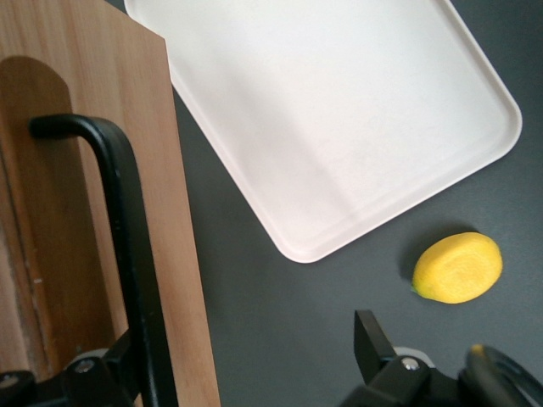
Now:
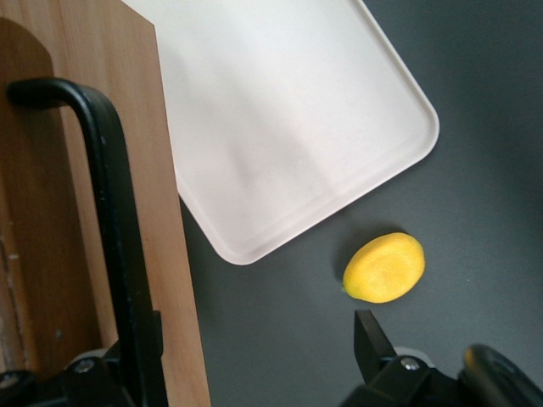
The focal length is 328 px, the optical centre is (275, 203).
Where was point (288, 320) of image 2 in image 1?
[350, 319]
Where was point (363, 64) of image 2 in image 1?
[440, 57]
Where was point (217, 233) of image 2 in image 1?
[278, 231]
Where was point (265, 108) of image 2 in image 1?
[332, 103]
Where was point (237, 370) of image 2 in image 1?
[294, 368]
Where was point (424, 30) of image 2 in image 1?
[509, 20]
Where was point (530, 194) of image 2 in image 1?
out of view
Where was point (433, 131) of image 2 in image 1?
[514, 128]
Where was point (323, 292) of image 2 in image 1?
[388, 291]
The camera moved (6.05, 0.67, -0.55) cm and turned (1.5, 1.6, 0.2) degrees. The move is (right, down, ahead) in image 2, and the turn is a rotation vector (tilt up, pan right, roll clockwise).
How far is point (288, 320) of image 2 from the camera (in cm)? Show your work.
In image 1: (350, 319)
Lens distortion: small
With the camera's turn undone = (350, 319) rotated by (-1.5, -1.6, -0.2) degrees = (342, 328)
Disparity in x = 342 - 288 = 54 px
Pixels from centre = 342 - 275 = 67 px
Depth = (focal length * move right - pixels from centre * move ahead) / disparity = (328 * 6.05 - 67 * (-0.55)) / 54 = (1984.4 - (-36.85)) / 54 = 2021.25 / 54 = 37.4 cm
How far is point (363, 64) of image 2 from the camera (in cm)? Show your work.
In image 1: (440, 57)
Lens distortion: small
With the camera's turn undone = (440, 57) rotated by (-1.5, -1.6, -0.2) degrees = (426, 68)
Disparity in x = 426 - 363 = 63 px
Pixels from centre = 426 - 275 = 151 px
Depth = (focal length * move right - pixels from centre * move ahead) / disparity = (328 * 6.05 - 151 * (-0.55)) / 63 = (1984.4 - (-83.05)) / 63 = 2067.45 / 63 = 32.8 cm
